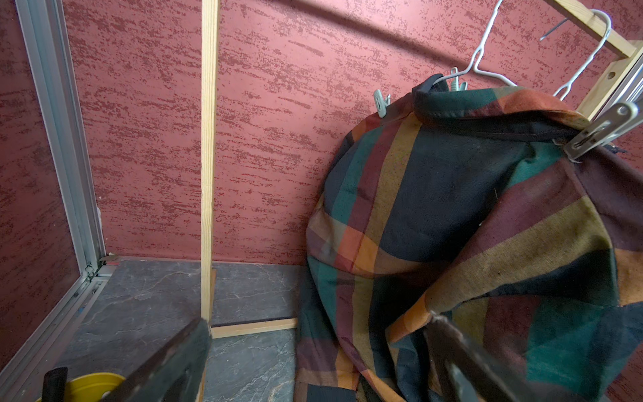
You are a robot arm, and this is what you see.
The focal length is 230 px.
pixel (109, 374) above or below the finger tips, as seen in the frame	below
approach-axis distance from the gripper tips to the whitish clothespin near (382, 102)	345 mm
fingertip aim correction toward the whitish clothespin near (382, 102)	108 mm to the right, 52 mm up
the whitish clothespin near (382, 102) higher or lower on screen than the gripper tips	higher
